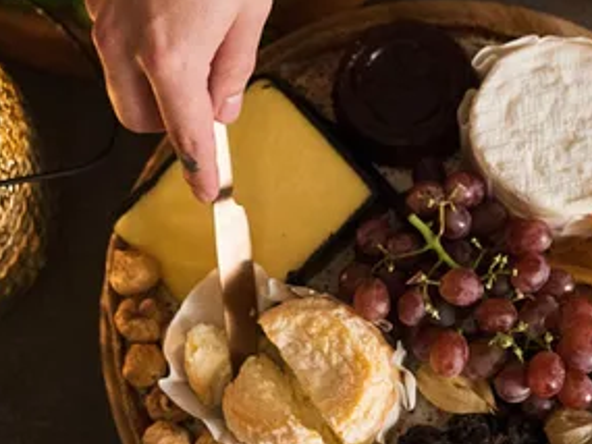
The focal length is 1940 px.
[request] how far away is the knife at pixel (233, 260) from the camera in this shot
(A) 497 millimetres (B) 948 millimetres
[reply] (B)
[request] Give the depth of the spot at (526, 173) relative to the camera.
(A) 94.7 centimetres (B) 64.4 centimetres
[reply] (A)
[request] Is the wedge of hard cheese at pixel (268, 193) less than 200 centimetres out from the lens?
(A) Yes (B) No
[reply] (A)
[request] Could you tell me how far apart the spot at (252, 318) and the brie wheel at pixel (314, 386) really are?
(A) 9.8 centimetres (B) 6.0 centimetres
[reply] (B)
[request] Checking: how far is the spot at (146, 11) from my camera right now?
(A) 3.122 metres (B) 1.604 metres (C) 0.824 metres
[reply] (C)
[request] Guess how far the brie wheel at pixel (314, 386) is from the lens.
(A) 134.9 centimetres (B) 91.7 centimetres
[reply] (B)
